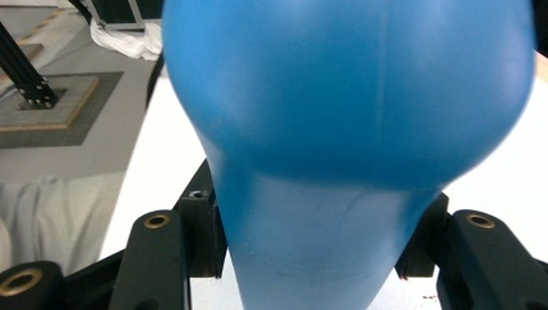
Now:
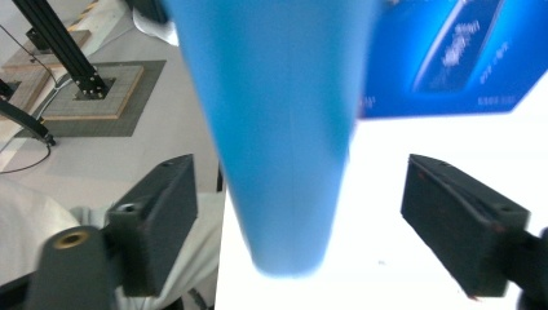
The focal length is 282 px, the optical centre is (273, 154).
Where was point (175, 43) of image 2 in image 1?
[136, 56]
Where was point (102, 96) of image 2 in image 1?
[50, 106]
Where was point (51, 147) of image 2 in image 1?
out of view
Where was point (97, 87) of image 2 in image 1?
[45, 96]
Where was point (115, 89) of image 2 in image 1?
[66, 99]
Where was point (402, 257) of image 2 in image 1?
hidden
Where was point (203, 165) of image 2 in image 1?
hidden
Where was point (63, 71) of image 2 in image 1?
[8, 82]
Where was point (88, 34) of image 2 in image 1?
[40, 47]
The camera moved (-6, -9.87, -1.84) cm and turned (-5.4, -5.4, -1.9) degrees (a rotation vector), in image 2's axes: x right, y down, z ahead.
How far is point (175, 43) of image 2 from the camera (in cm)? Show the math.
In image 1: (136, 56)
Lens distortion: small
With the camera's turn undone = (136, 56) rotated by (5.4, 5.4, 1.9) degrees = (167, 26)
Shift in y = 26 - 43 = -17 px
Pixels from centre = 26 - 154 = -128 px
Depth = (focal length · move down - pixels from centre · move ahead) / shift = (282 · (-9.87) - (-128) · (-1.84)) / (-17) = (-2783.34 - 235.52) / (-17) = -3018.86 / (-17) = 177.6 cm
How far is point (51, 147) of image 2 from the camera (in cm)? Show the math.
In image 1: out of view, so can't triangulate
Depth by eye ≈ 128.2 cm
